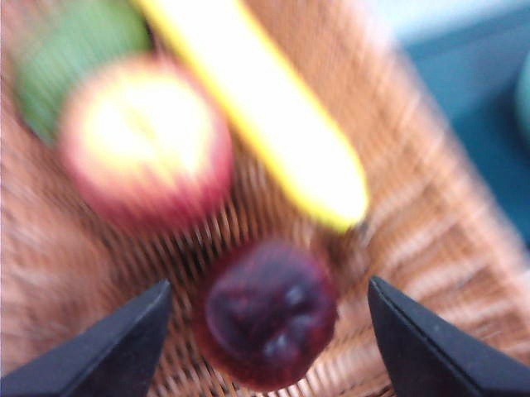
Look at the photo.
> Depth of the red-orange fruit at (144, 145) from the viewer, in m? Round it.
0.15
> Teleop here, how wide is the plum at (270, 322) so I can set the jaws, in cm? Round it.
5
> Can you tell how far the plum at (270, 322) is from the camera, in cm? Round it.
14
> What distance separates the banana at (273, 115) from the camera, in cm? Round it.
19
